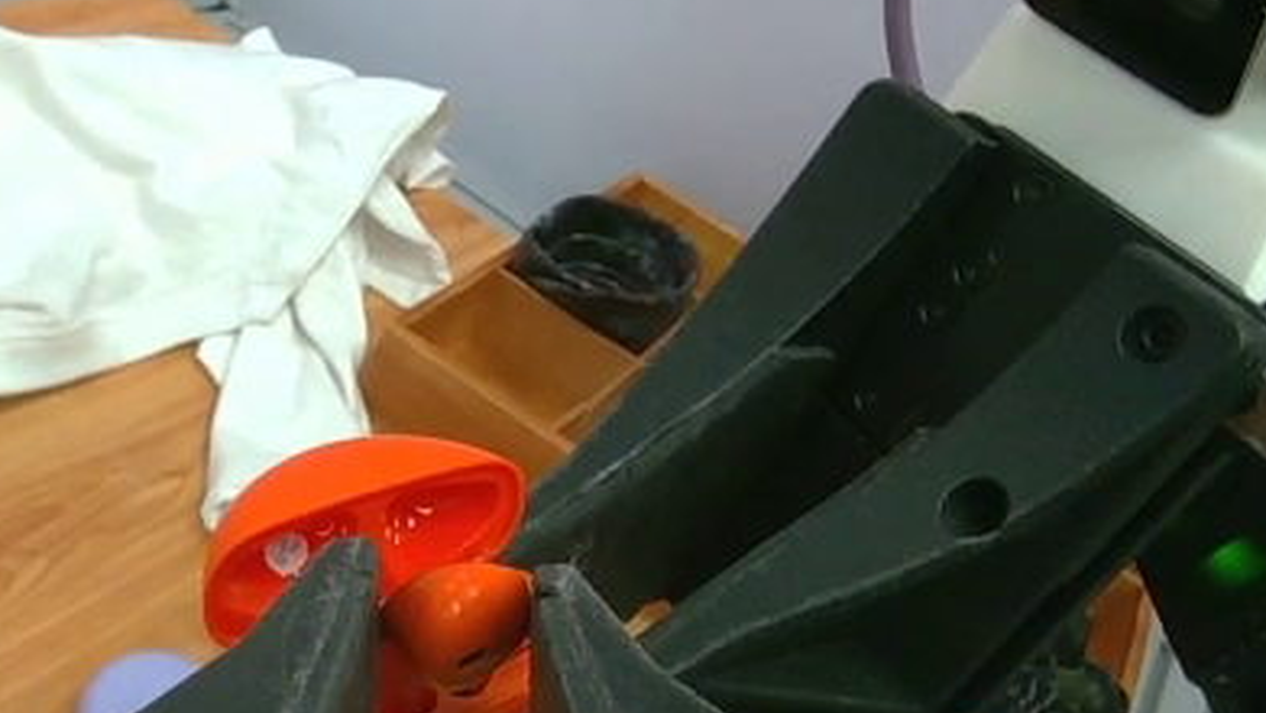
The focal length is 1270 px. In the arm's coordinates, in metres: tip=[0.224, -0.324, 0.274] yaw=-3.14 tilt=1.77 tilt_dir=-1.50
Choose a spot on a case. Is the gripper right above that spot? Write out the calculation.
Case: pixel (367, 520)
Going straight down, the gripper lands: below the picture
Error right in the picture ≈ -0.009 m
Error up in the picture ≈ 0.013 m
Picture right, in the arm's axes = (cos(yaw), sin(yaw)) = (cos(-3.14), sin(-3.14)) = (-1.000, -0.002)
Picture up, in the arm's axes = (-sin(yaw), cos(yaw)) = (0.002, -1.000)
Move = error right · picture right + error up · picture up = -0.009 · (-1.000, -0.002) + 0.013 · (0.002, -1.000) = (0.009, -0.013) m
New position = tip + move = (0.224, -0.324) + (0.009, -0.013) = (0.233, -0.337) m
Length of the move = √(0.009² + (-0.013)²) = 0.016 m
Lined up (within 0.02 m)? 0.016 < 0.02, so yes
